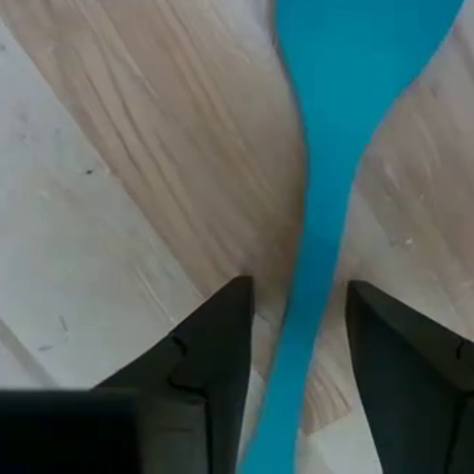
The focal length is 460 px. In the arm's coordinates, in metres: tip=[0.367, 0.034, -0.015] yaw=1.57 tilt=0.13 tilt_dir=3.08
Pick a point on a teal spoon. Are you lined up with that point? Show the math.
Teal spoon: pixel (366, 12)
Spot straight below the gripper: (302, 299)
Gap right in the image ~ 0.010 m
Gap up in the image ~ 0.061 m
Image right, in the arm's axes = (cos(yaw), sin(yaw)) = (cos(1.57), sin(1.57)) = (0.001, 1.000)
Image up, in the arm's axes = (-sin(yaw), cos(yaw)) = (-1.000, 0.001)
Move = gap right * image right + gap up * image up = 0.010 * (0.001, 1.000) + 0.061 * (-1.000, 0.001) = (-0.061, 0.010) m
Target = tip + move = (0.367, 0.034) + (-0.061, 0.010) = (0.306, 0.044) m
Length of the move = sqrt((-0.061)**2 + 0.010**2) = 0.062 m
Lined up (within 0.02 m)? 0.062 >= 0.02, so no
